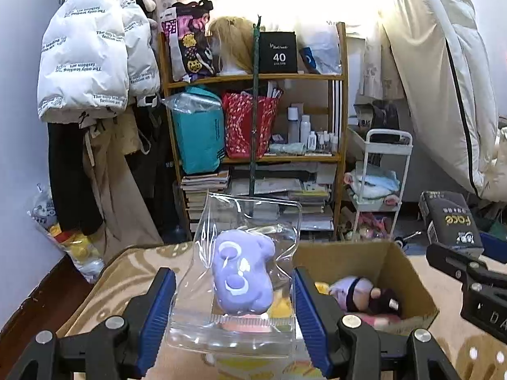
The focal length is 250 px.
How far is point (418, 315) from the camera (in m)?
0.221
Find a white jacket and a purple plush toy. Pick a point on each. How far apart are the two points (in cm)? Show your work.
White jacket: at (97, 63), depth ≈ 55.2 cm
Purple plush toy: at (241, 282), depth ≈ 11.0 cm
Difference in the image plane ≈ 58.0 cm
Depth difference = 55.2 - 11.0 = 44.2 cm
Straight-line distance = √(difference in the image plane² + depth difference²) = √(58.0² + 44.2²) = 72.9 cm
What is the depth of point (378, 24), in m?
0.751
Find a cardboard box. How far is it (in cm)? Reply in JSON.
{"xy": [379, 261], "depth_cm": 32.3}
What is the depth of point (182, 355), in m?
0.296
